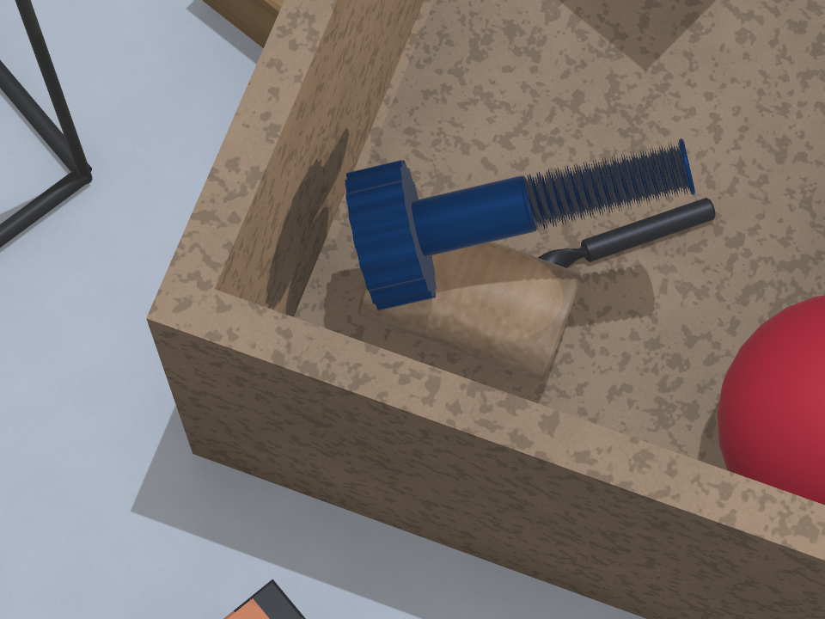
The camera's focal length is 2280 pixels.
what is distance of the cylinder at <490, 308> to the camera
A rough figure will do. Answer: 63 cm
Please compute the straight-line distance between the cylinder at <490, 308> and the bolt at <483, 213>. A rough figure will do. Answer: 4 cm
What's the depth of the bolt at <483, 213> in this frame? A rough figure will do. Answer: 61 cm
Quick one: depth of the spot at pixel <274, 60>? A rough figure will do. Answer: 57 cm
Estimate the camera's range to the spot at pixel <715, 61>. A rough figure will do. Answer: 70 cm
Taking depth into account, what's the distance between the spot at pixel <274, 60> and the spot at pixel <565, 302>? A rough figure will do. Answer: 12 cm
